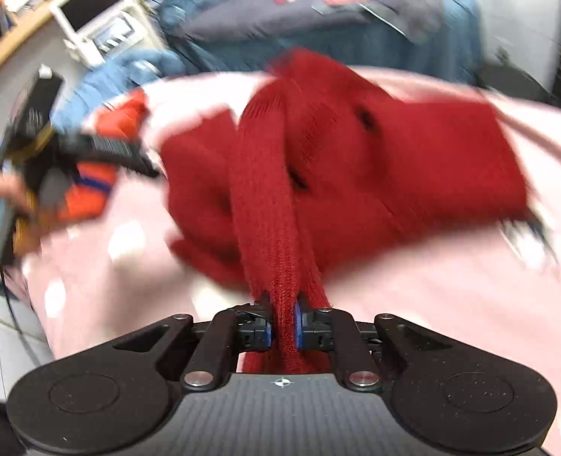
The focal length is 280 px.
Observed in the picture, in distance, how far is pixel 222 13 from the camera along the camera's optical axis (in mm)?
1318

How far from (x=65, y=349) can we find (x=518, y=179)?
0.651m

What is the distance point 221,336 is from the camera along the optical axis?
78mm

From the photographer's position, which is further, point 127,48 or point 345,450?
point 127,48

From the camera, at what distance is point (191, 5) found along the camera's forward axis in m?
1.385

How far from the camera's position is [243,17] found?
3.507 ft

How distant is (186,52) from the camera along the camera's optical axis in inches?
55.38

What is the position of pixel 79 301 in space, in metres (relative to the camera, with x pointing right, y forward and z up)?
(-0.337, 0.378, -0.124)

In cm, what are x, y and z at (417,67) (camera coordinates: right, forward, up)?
(41.7, 69.6, 49.1)

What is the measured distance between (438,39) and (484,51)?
612 mm

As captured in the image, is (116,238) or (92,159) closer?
(92,159)

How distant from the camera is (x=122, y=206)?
1.589 ft

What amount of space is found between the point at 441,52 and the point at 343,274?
0.790m

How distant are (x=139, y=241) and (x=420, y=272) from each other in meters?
0.399

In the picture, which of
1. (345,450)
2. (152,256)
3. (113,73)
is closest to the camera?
(345,450)

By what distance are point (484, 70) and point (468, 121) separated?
0.895 m

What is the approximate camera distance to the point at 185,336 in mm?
82

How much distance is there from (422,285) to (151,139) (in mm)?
614

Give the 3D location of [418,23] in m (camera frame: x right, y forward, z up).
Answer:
(0.382, 0.566, 0.571)

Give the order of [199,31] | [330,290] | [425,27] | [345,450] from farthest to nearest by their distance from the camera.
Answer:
1. [199,31]
2. [425,27]
3. [330,290]
4. [345,450]

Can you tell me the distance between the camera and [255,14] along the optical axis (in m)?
1.037

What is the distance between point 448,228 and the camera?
0.255m

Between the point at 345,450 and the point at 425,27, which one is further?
the point at 425,27
